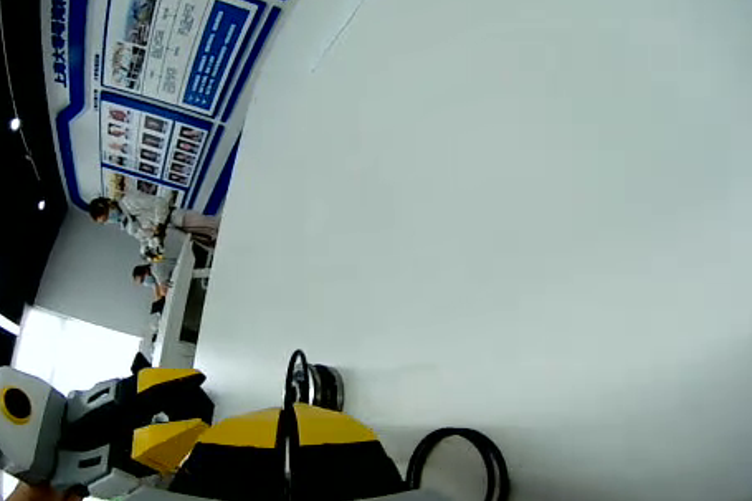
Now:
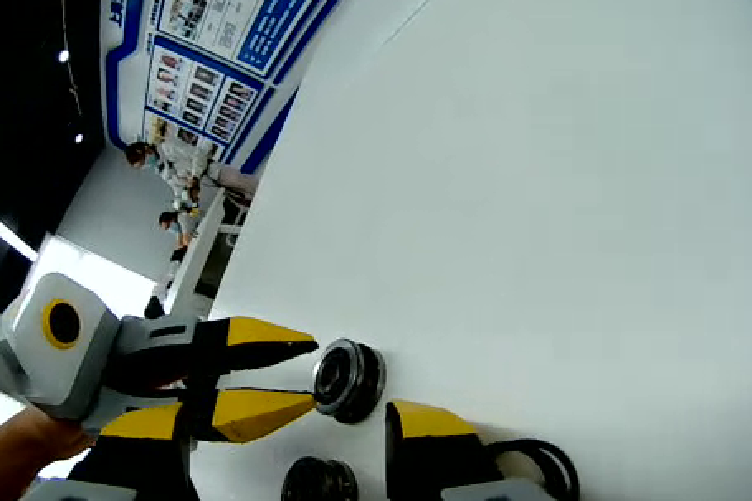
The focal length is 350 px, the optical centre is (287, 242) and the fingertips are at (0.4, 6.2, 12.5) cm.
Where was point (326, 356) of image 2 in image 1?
[290, 380]
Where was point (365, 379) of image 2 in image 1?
[324, 395]
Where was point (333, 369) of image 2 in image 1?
[295, 390]
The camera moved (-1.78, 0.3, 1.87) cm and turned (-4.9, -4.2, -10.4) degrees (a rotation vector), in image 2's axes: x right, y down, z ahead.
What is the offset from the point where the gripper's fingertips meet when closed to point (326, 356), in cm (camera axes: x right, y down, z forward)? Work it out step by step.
Same point in image 1: (290, 380)
Lens distortion: too large to triangulate
Depth ≈ 17.7 cm
Right of the camera ≈ 2.0 cm
Down from the camera ≈ 6.0 cm
Offset = (right, down, depth) - fingertips = (2.0, 6.0, 17.7) - (0.4, 6.2, 12.5) = (1.6, -0.2, 5.2) cm
Is that point where the fingertips would close? no
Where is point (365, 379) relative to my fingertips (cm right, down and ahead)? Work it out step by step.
Same point in image 1: (324, 395)
Lens distortion: too large to triangulate
Depth ≈ 15.0 cm
Right of the camera ≈ 3.6 cm
Down from the camera ≈ 6.4 cm
Offset = (right, down, depth) - fingertips = (3.6, 6.4, 15.0) - (0.4, 6.2, 12.5) = (3.2, 0.2, 2.5) cm
Is that point where the fingertips would close? no
